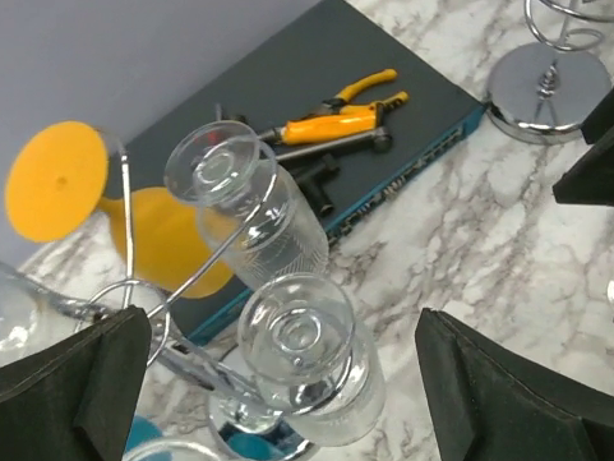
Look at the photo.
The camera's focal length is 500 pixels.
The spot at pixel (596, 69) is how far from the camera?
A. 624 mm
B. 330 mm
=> A. 624 mm
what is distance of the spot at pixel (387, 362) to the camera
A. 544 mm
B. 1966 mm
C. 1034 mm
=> A. 544 mm
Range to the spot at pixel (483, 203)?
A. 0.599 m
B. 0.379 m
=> A. 0.599 m
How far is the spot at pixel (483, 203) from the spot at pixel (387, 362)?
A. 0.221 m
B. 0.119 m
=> A. 0.221 m
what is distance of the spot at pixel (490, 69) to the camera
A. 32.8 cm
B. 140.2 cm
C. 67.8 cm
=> C. 67.8 cm
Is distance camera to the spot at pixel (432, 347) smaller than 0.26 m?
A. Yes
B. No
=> A. Yes
